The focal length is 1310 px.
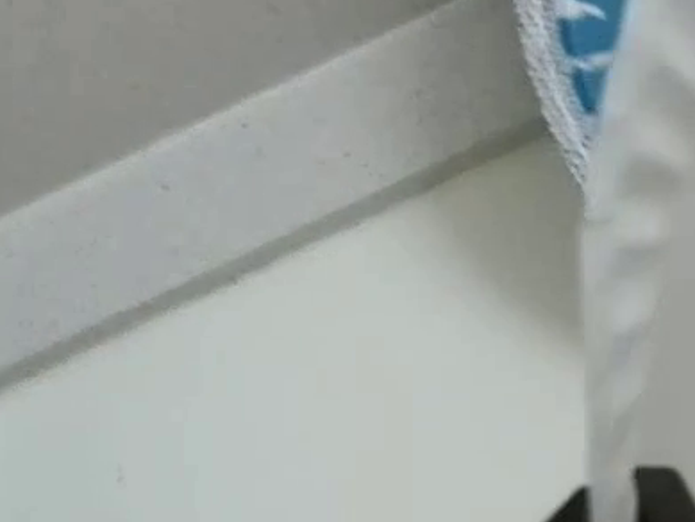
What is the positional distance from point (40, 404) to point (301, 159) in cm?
20.4

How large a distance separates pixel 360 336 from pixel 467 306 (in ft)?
0.20

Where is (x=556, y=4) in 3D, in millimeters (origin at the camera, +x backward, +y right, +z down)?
(-642, 100, -121)

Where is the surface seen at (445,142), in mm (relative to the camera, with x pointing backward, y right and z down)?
(-752, 56, -66)

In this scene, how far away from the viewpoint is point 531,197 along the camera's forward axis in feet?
2.39

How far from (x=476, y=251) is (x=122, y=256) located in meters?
0.20

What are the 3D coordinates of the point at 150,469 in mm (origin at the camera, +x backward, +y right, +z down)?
(-694, -105, 112)

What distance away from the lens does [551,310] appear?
2.243 ft

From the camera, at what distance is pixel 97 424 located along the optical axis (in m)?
0.72

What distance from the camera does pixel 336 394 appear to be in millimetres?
690

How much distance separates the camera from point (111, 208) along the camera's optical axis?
2.565ft

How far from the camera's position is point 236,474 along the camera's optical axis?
2.223 ft

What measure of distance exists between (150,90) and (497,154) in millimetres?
201

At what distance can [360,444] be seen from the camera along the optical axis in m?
0.67

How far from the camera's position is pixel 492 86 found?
76.5 cm

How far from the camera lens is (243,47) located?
2.521ft

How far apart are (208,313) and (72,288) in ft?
0.27
